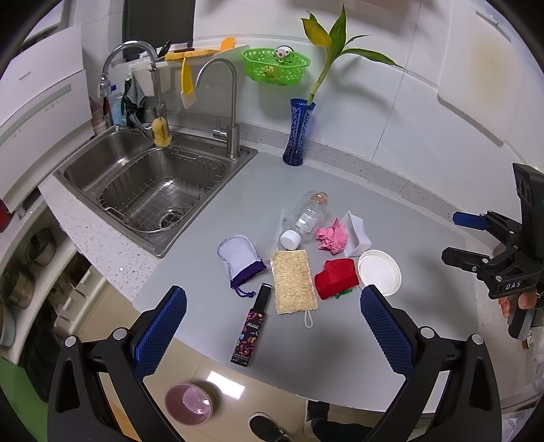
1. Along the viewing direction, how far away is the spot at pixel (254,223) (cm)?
~39.9 centimeters
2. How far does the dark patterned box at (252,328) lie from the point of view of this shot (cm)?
~25.4 centimeters
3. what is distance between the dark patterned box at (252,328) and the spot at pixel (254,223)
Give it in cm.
~20.3 centimeters
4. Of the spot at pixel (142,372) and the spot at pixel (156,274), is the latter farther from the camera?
yes
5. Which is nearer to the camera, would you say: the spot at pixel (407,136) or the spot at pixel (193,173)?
the spot at pixel (407,136)
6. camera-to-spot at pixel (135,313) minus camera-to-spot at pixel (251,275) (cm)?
~64.3 centimeters
